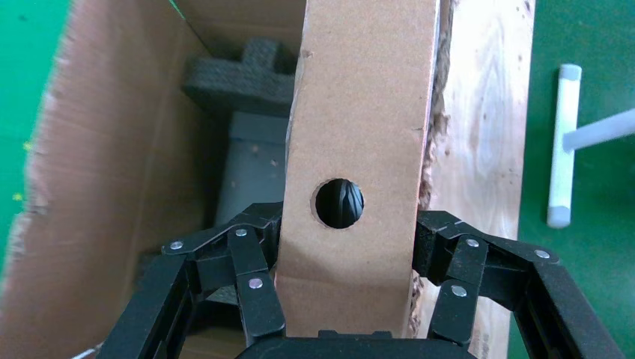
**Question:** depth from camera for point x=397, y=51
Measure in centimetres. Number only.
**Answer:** 12.1

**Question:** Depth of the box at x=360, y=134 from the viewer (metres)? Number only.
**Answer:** 0.121

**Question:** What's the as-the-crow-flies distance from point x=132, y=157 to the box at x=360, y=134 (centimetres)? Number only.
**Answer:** 31.2

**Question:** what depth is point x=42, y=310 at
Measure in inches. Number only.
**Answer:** 10.6

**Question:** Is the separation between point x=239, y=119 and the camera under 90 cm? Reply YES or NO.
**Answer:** YES

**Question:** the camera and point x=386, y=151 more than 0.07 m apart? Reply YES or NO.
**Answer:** YES

